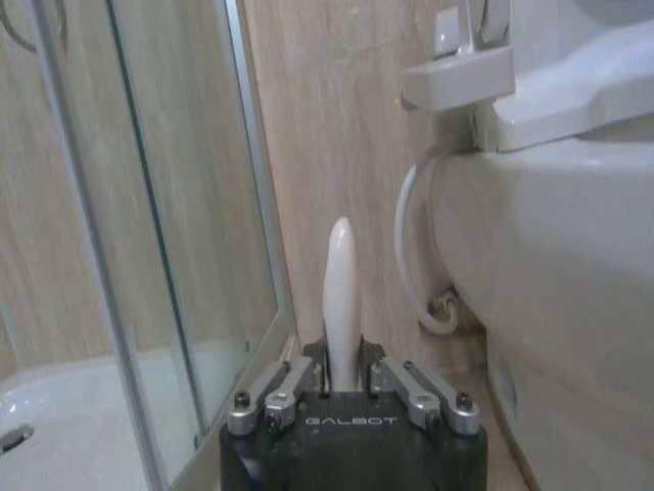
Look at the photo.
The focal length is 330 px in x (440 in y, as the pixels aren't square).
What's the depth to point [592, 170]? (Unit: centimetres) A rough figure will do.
23 cm.
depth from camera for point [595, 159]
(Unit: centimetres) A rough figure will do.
24 cm.
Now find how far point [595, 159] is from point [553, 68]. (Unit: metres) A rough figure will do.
0.16 m.
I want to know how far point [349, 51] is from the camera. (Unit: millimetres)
722 mm.
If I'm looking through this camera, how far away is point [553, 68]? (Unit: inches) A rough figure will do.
14 in.
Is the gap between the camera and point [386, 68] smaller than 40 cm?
No.
